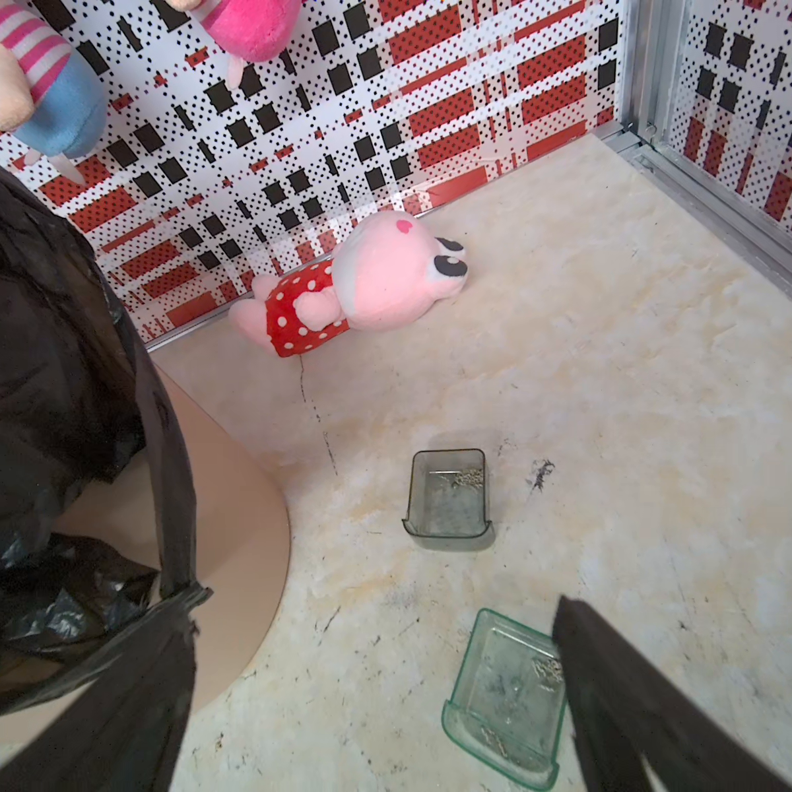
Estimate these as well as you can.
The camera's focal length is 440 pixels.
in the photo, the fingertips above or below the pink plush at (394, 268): below
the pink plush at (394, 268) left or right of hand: right
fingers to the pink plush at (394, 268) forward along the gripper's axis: 0.29 m
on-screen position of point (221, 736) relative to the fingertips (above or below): below
